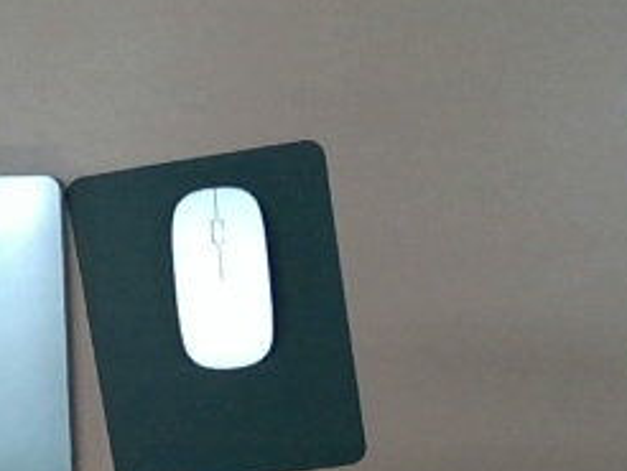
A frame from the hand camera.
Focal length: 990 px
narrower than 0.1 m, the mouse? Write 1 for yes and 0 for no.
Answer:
1
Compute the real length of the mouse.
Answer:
~0.112 m
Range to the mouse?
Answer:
~0.607 m
